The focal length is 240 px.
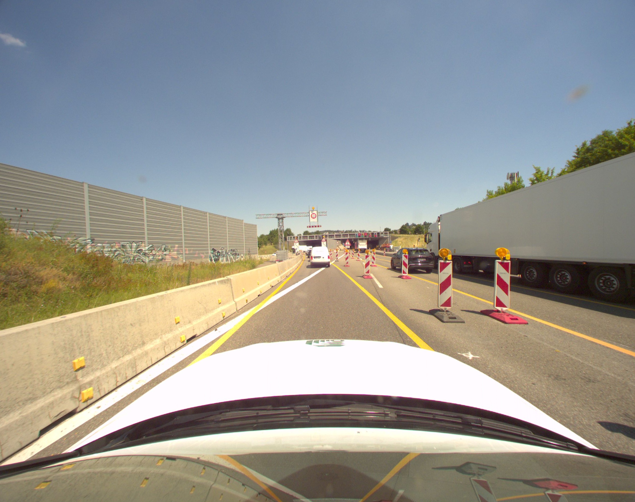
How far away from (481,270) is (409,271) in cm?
445

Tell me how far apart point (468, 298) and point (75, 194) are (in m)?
20.4

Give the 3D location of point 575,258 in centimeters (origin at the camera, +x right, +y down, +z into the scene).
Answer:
(816, 28, 764)

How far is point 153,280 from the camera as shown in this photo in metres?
10.4

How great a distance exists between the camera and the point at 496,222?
11.4 meters

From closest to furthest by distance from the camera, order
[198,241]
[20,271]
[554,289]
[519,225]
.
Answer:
1. [20,271]
2. [554,289]
3. [519,225]
4. [198,241]

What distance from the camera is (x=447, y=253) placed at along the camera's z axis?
16261 millimetres

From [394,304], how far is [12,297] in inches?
373

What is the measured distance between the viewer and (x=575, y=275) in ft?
25.6

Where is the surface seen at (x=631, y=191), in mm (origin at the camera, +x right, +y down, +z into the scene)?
(8092, -1513, 6215)

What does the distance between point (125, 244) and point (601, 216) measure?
23942 mm

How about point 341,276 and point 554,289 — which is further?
point 341,276

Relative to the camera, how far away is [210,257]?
86.4ft

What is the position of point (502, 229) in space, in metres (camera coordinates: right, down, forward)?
(8.35, -0.90, 11.00)

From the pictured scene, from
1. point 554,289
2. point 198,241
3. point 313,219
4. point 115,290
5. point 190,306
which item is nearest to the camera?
point 190,306

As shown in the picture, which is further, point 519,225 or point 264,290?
point 519,225

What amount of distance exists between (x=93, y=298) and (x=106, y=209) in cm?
1202

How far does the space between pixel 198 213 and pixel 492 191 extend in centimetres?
5098

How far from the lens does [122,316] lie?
2951 mm

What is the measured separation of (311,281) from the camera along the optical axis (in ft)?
38.4

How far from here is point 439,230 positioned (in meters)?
17.7

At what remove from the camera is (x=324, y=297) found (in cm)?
758

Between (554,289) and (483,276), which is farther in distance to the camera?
(483,276)
